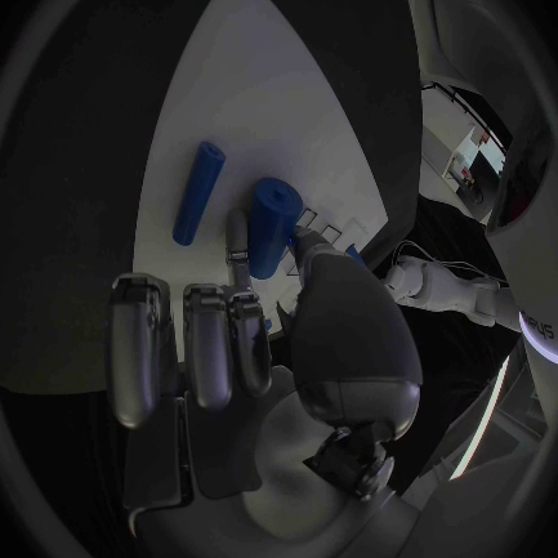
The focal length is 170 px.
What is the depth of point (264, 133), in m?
0.09
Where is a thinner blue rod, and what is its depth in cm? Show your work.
Position in the image: (199, 190)
Edge pixels: (176, 242), (215, 146)
Size in pixels = √((215 - 176)² + (242 - 146)²) = 104 px
Actual size ≈ 5.0 cm
Depth = focal length · actual size / size in pixels = 170 · 5.0 / 104 = 8.2 cm
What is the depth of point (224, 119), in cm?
7.6
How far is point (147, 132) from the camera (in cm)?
6.3
